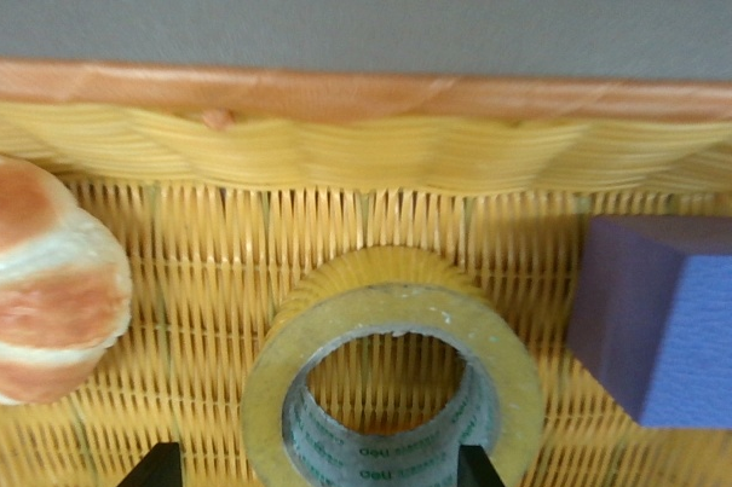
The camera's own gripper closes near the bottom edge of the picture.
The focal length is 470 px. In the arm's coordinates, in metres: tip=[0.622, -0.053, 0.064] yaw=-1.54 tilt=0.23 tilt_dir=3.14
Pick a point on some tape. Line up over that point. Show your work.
Tape: at (390, 410)
Where the gripper would land: (327, 386)
Gap right in the image ≈ 0.030 m
Gap up in the image ≈ -0.015 m
Image right, in the arm's axes = (cos(yaw), sin(yaw)) = (cos(-1.54), sin(-1.54)) = (0.031, -1.000)
Image up, in the arm's axes = (-sin(yaw), cos(yaw)) = (1.000, 0.031)
Move = gap right × image right + gap up × image up = 0.030 × (0.031, -1.000) + (-0.015) × (1.000, 0.031) = (-0.014, -0.030) m
Target = tip + move = (0.622, -0.053) + (-0.014, -0.030) = (0.608, -0.083) m
Distance to move = √((-0.014)² + (-0.030)²) = 0.033 m
Lined up already (within 0.02 m)? 0.033 ≥ 0.02, so no
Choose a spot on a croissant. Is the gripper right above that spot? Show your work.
Croissant: at (30, 294)
Where the gripper would land: (327, 386)
Gap right in the image ≈ -0.094 m
Gap up in the image ≈ 0.065 m
Image right, in the arm's axes = (cos(yaw), sin(yaw)) = (cos(-1.54), sin(-1.54)) = (0.031, -1.000)
Image up, in the arm's axes = (-sin(yaw), cos(yaw)) = (1.000, 0.031)
Move = gap right × image right + gap up × image up = -0.094 × (0.031, -1.000) + 0.065 × (1.000, 0.031) = (0.062, 0.096) m
Target = tip + move = (0.622, -0.053) + (0.062, 0.096) = (0.684, 0.043) m
Distance to move = √(0.062² + 0.096²) = 0.114 m
Lined up (within 0.02 m)? 0.114 ≥ 0.02, so no
